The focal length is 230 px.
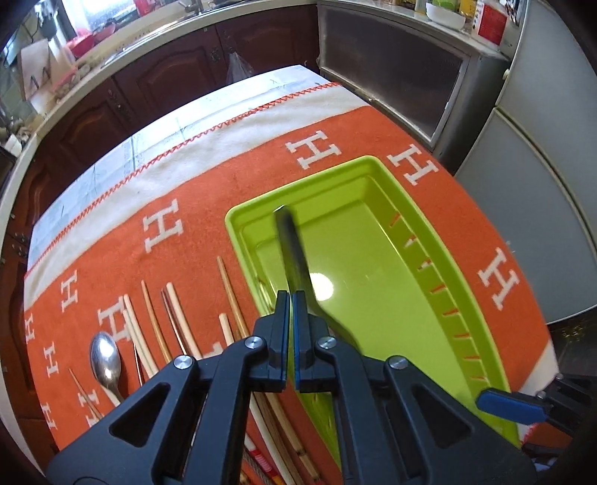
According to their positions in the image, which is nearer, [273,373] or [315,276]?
[273,373]

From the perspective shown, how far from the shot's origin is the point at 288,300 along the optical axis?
10.8 centimetres

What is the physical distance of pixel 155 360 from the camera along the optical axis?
0.479ft

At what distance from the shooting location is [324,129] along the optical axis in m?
0.243

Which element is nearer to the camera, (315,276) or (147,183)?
(315,276)

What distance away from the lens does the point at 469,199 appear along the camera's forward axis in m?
0.188

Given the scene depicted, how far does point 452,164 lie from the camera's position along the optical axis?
551 mm

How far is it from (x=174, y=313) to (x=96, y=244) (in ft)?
0.504

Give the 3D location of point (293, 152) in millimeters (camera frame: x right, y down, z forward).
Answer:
(1, -85, 229)

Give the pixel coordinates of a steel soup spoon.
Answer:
(293, 246)

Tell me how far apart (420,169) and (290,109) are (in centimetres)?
17.6

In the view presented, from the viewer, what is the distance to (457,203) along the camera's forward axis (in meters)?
0.188

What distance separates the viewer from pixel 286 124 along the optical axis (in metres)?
0.251

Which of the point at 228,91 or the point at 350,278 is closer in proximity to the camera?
the point at 350,278

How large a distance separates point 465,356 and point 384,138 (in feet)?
0.761

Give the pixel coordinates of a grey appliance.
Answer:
(522, 149)

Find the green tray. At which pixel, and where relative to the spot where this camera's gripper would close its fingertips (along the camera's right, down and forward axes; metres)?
(440, 257), offset (0.096, -0.020, -0.005)

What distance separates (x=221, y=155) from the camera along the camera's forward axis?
0.778 feet

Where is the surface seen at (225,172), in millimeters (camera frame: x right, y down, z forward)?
(-70, -64, 225)

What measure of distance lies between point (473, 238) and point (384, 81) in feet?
1.980
